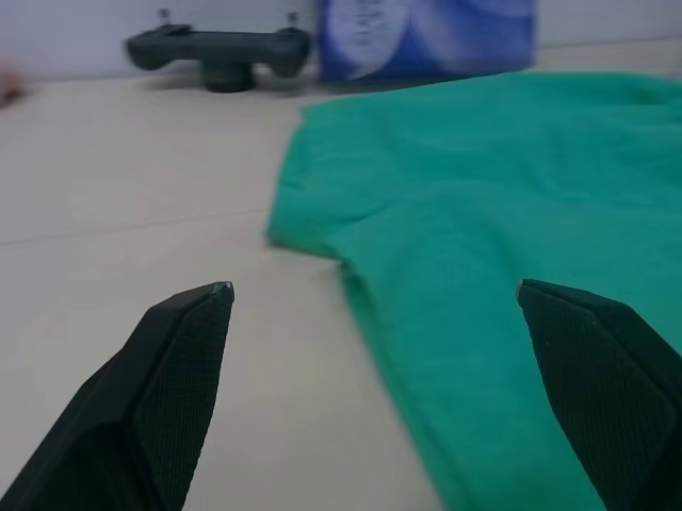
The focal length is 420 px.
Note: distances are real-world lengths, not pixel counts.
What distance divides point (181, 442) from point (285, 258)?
0.577ft

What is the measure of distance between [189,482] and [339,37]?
456 mm

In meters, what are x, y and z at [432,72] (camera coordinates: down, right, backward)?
(-0.207, 0.102, -0.466)

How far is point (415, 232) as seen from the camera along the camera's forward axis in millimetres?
210

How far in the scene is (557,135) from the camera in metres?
0.296

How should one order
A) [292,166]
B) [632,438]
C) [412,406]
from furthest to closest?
[292,166] > [412,406] > [632,438]

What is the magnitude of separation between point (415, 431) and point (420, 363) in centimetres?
2.5

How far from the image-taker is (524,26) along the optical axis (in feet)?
1.513

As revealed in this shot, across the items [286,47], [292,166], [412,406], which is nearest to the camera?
[412,406]

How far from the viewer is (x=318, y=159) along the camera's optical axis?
0.300 m

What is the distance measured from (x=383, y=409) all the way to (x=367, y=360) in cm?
2.6

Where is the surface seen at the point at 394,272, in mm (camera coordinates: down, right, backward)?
(7, 24, -190)

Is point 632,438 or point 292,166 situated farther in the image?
point 292,166

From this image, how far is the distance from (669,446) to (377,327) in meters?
0.139

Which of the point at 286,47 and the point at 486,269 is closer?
the point at 486,269

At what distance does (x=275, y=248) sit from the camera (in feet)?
0.824

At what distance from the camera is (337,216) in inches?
9.54

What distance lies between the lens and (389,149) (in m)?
0.306

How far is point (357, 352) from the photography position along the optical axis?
0.606ft

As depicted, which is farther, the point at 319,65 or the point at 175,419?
the point at 319,65

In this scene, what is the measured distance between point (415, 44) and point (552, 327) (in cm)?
43.9

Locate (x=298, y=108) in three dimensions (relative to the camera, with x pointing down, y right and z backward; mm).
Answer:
(-157, -44, -440)

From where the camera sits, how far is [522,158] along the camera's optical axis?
285 mm
